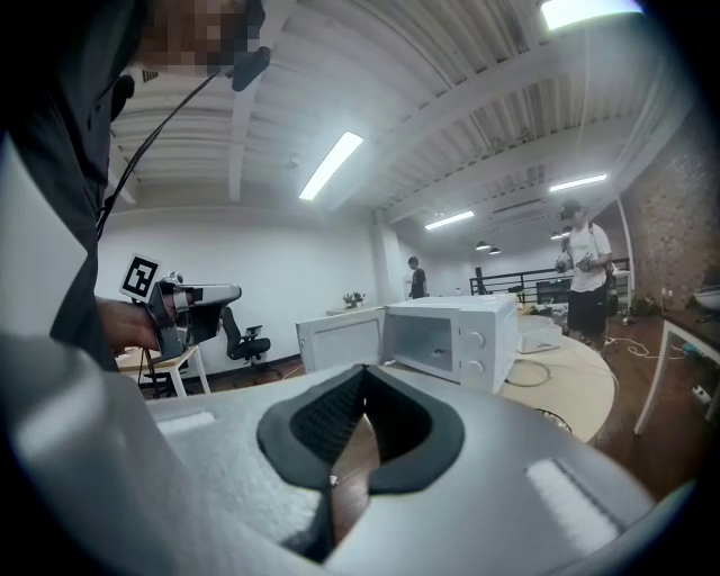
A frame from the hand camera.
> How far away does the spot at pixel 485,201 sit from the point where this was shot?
345.6 centimeters
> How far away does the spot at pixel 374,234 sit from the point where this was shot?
379.3 centimeters
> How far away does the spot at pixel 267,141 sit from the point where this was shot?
145.6 centimeters
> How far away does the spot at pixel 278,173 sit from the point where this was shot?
208.7 centimeters
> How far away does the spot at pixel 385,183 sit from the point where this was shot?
276.7 centimeters
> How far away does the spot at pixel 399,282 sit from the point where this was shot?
378.5 centimeters
